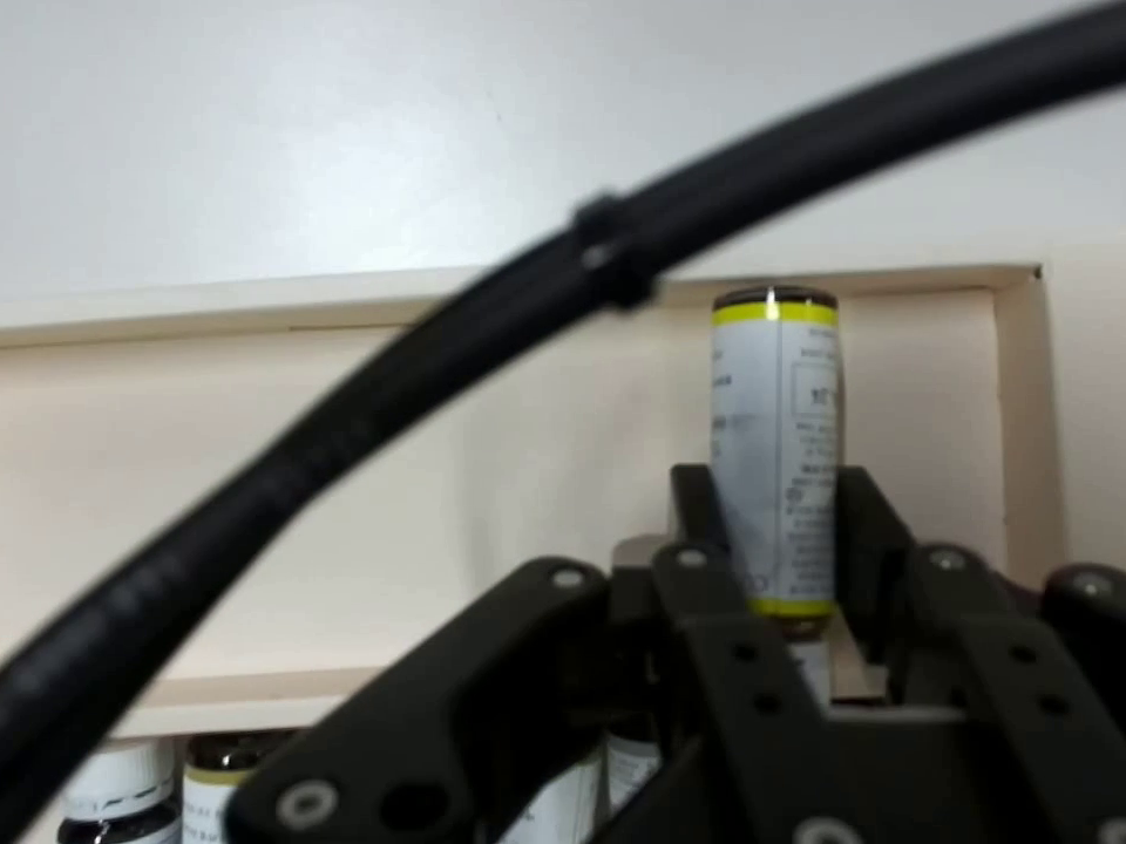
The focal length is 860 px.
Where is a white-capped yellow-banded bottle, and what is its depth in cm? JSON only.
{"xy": [778, 400], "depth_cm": 15.6}
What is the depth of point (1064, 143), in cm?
20.0
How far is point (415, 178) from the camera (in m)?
0.20
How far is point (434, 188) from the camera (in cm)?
20.0
